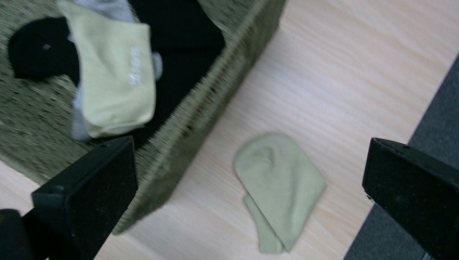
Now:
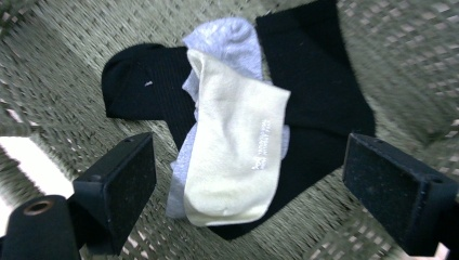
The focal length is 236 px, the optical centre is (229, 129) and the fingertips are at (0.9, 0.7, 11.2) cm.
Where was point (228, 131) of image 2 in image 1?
[104, 58]
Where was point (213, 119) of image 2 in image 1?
[88, 49]
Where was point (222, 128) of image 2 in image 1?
[98, 56]
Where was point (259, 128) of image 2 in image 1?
[129, 53]
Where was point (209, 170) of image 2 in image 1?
[97, 93]
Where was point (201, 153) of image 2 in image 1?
[88, 80]
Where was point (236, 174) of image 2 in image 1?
[119, 91]
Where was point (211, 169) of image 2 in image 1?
[99, 91]
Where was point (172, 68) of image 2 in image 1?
[63, 31]
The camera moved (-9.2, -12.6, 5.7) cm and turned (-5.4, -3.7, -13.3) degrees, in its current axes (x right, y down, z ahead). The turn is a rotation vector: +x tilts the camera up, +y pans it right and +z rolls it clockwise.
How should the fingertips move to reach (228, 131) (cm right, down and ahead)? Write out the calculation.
In image 1: (104, 58)
Lens distortion: small
Without the rotation = (104, 58) rotated by (5.4, 3.7, 13.3) degrees = (141, 10)
Shift in y = 10 - 131 = -121 px
Pixels from centre = 10 - 129 = -119 px
Depth = (focal length * move down - pixels from centre * move ahead) / shift = (236 * (-12.6) - (-119) * 5.7) / (-121) = (-2973.6 - (-678.3)) / (-121) = -2295.3 / (-121) = 19.0 cm
Right of the camera = (x - centre x) * depth / focal length = (228 - 229) * 19.0 / 236 = -0.1 cm
Down from the camera = (y - centre y) * depth / focal length = (131 - 129) * 19.0 / 236 = 0.2 cm
From the fingertips = (right, down, depth) - fingertips = (-0.1, 0.2, 19.0) - (0.9, 0.7, 11.2) = (-1.0, -0.5, 7.8) cm
Between the fingers? no
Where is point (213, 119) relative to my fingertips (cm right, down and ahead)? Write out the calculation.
In image 1: (88, 49)
Lens distortion: small
Without the rotation = (88, 49) rotated by (5.4, 3.7, 13.3) degrees = (127, -3)
Shift in y = -3 - 119 = -122 px
Pixels from centre = -3 - 129 = -132 px
Depth = (focal length * move down - pixels from centre * move ahead) / shift = (236 * (-12.6) - (-132) * 5.7) / (-122) = (-2973.6 - (-752.4)) / (-122) = -2221.2 / (-122) = 18.2 cm
Right of the camera = (x - centre x) * depth / focal length = (213 - 229) * 18.2 / 236 = -1.2 cm
Down from the camera = (y - centre y) * depth / focal length = (119 - 129) * 18.2 / 236 = -0.8 cm
From the fingertips = (right, down, depth) - fingertips = (-1.2, -0.8, 18.2) - (0.9, 0.7, 11.2) = (-2.1, -1.5, 7.0) cm
Between the fingers? no
